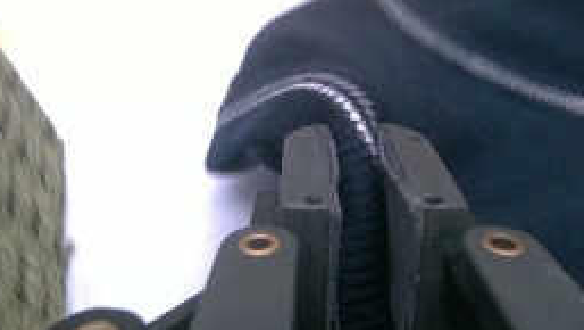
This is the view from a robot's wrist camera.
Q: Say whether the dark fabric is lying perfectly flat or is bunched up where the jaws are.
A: The fabric is bunched up into a fold between the jaws.
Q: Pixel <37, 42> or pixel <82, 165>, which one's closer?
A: pixel <82, 165>
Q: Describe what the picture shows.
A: A dark gripper with two jaws is at a navy piece of fabric with pale stitching on a white surface, with a greenish woven-looking object at the left edge.
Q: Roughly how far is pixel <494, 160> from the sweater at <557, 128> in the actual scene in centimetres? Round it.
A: about 3 centimeters
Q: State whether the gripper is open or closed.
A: The gripper is mostly closed, with its jaws on either side of a fold of fabric.
